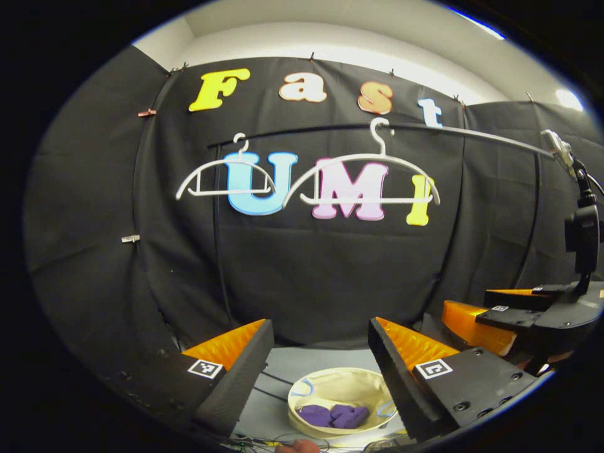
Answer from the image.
> Please give distance of the black rail at pixel <453, 131> from pixel <477, 192>. In millimetres, please.
About 954 mm.
> need distance pixel <253, 258> to pixel <368, 356>
In millimetres, please.
About 1090 mm.
> What's the distance from my viewpoint to the black rail at pixel <453, 131> (millimetres)?
About 265 mm.
> Say the depth of pixel <368, 356>. In millimetres, please.
About 1059 mm.
> Distance, pixel <380, 287> to pixel <482, 216> (millimetres)?
About 808 mm.
> How far off is pixel <161, 167> from whoever took this picture (millimetres)?
About 783 mm.
